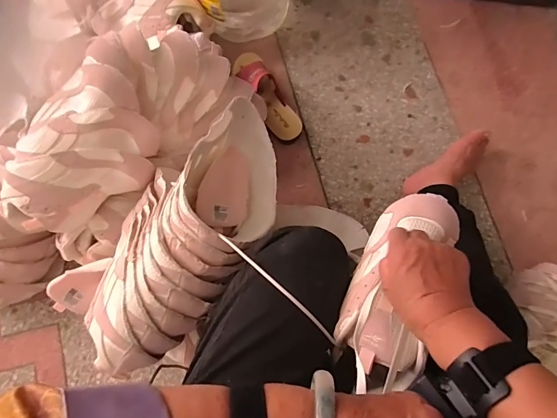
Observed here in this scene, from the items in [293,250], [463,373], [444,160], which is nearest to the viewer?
[463,373]

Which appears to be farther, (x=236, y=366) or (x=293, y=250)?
(x=293, y=250)

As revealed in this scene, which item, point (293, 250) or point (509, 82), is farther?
point (509, 82)

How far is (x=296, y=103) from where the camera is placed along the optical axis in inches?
33.40

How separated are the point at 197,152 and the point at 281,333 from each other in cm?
26.5

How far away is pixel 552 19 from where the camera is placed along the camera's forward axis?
0.857 m

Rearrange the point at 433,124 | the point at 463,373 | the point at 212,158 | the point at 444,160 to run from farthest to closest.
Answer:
the point at 433,124, the point at 444,160, the point at 212,158, the point at 463,373

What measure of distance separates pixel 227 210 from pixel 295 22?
1.761 ft

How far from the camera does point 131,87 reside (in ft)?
1.845

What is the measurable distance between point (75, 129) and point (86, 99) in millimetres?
51

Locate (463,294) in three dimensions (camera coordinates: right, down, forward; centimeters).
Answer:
(16.3, 7.6, 32.7)

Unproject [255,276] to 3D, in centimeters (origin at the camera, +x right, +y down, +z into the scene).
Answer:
(-2.6, 7.8, 43.0)

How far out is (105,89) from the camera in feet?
1.765

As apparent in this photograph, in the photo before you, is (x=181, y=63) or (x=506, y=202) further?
(x=506, y=202)

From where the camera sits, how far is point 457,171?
72.6cm

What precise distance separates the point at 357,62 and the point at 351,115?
5.14 inches

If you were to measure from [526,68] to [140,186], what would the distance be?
886 mm

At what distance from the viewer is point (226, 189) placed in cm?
57.1

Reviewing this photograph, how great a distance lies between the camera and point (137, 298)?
19.75 inches

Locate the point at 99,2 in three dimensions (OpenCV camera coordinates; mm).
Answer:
(-360, -415, 745)

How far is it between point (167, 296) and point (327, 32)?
691 millimetres

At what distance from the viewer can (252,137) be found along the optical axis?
23.09 inches

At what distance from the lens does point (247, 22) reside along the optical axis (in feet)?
2.683
